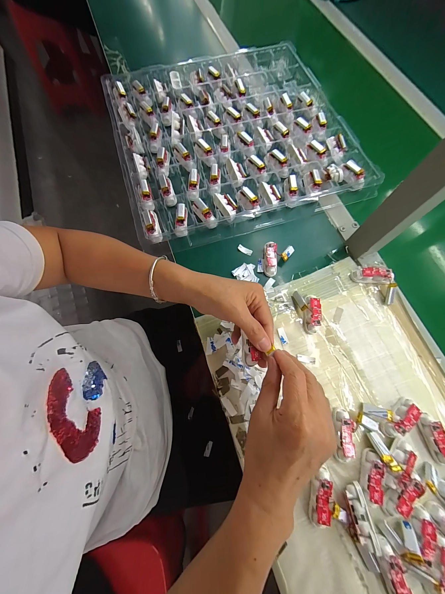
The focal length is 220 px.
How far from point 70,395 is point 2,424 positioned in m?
0.073

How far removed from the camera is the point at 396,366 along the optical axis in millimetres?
327

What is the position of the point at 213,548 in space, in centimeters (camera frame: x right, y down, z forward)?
(-0.9, 24.1, 20.7)

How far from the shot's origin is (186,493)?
0.434 meters

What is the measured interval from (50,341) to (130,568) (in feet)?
1.844

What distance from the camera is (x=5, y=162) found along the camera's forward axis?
1.448 meters

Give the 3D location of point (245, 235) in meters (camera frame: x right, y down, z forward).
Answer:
(0.042, -0.112, 0.394)

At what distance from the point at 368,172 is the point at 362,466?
488 mm

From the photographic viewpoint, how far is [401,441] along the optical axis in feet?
0.941

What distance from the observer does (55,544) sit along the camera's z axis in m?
0.172

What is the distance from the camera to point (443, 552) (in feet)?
0.815

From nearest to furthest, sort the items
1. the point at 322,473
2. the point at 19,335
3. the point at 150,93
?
1. the point at 19,335
2. the point at 322,473
3. the point at 150,93

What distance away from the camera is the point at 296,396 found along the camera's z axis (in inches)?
7.70

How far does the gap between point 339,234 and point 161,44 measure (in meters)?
1.465

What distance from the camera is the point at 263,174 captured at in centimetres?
41.8

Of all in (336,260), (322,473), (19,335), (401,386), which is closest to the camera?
(19,335)

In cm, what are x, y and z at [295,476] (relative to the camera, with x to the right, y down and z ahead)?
(6.2, 15.4, 18.6)

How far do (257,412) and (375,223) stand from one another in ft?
1.054

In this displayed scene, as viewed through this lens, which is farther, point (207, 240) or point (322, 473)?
point (207, 240)

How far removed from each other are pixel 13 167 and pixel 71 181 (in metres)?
0.353

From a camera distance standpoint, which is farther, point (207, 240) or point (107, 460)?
point (207, 240)

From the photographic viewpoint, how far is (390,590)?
0.247 meters

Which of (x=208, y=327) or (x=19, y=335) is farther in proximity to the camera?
(x=208, y=327)
